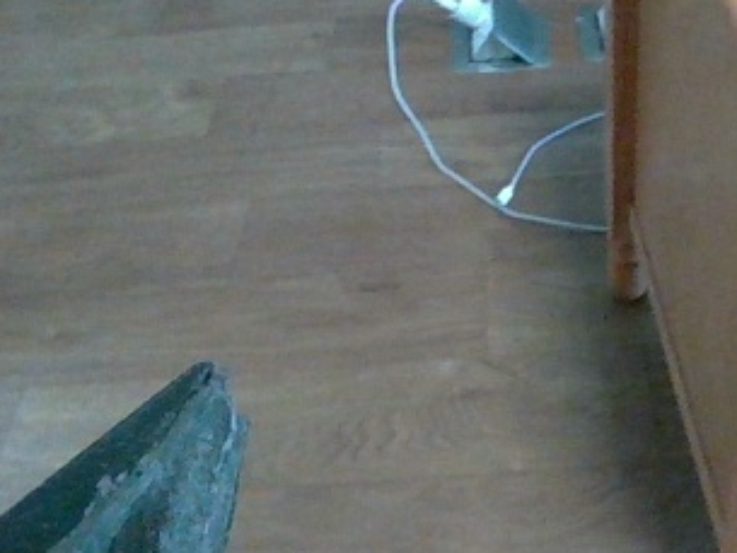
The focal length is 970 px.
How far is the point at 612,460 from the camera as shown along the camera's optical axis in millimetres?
751

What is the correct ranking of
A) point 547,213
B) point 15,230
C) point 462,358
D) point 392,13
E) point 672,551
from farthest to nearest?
1. point 392,13
2. point 15,230
3. point 547,213
4. point 462,358
5. point 672,551

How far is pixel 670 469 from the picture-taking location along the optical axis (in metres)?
0.73

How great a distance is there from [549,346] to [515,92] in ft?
1.25

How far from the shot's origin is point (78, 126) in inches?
46.67

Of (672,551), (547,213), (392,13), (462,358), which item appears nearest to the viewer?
(672,551)

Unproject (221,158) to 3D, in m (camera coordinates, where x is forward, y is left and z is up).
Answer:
(1.103, 0.159, 0.133)

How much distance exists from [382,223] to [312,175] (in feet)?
0.38

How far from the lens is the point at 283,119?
3.726 feet

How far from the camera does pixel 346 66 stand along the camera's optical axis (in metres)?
1.19

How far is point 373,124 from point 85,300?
35.7 cm

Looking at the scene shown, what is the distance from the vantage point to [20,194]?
1114 millimetres

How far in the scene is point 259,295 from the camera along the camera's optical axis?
3.108 ft

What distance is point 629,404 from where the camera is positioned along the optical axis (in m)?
0.78

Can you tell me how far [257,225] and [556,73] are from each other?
395 mm

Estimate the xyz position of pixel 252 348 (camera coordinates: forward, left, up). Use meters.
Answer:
(0.900, 0.100, -0.064)

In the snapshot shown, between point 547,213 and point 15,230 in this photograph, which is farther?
point 15,230

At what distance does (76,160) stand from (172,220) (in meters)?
0.18

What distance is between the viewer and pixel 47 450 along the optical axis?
864 millimetres

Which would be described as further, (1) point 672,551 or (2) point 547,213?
(2) point 547,213

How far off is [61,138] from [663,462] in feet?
2.58

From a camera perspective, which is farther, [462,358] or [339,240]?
[339,240]

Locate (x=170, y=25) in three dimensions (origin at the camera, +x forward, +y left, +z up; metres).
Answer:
(1.323, 0.260, 0.337)
